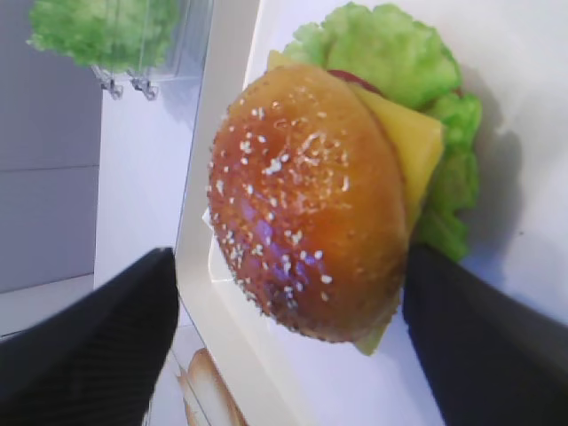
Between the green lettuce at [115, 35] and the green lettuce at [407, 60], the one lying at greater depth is the green lettuce at [115, 35].
